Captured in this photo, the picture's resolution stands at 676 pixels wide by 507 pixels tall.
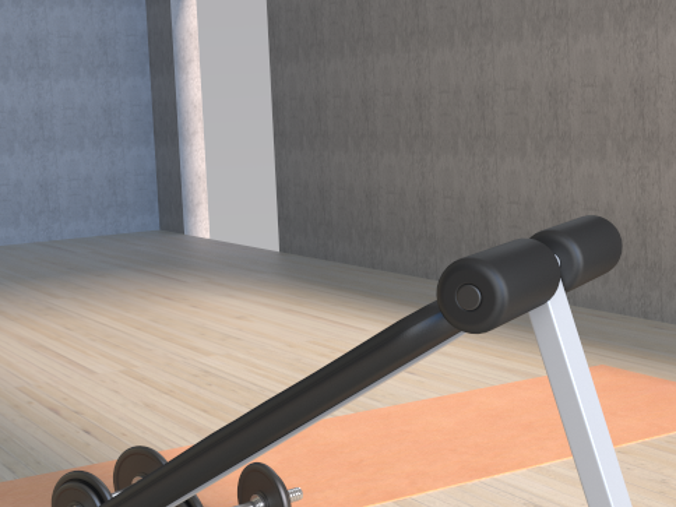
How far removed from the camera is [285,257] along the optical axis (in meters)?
7.18

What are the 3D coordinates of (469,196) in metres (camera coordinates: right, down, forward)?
(0.61, -0.27, 5.75)

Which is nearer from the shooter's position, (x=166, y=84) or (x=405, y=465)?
(x=405, y=465)

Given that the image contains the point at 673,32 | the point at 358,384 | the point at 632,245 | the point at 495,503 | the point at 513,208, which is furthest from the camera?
the point at 513,208

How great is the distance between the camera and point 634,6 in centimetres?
471

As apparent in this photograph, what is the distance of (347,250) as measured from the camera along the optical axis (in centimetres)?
677

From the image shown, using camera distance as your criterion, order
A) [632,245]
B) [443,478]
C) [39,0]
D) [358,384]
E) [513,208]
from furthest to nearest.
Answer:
[39,0], [513,208], [632,245], [443,478], [358,384]

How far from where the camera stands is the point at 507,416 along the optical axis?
3495 mm

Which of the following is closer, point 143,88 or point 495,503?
point 495,503

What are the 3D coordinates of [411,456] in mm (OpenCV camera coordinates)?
(187, 516, 3164)

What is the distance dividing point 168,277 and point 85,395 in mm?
2637

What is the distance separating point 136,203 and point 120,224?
19 cm

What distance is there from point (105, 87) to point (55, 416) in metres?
5.39

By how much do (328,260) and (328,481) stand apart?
4004mm

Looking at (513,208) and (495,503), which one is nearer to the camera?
(495,503)

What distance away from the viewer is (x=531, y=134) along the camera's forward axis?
532 cm

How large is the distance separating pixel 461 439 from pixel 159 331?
2.05 metres

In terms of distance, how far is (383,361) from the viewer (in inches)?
55.5

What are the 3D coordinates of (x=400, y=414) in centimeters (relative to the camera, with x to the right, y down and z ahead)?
(18, 46, 358)

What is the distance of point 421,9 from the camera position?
593cm

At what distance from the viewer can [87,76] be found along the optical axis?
8.71m

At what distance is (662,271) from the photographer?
186 inches

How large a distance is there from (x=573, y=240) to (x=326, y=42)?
5.37 meters
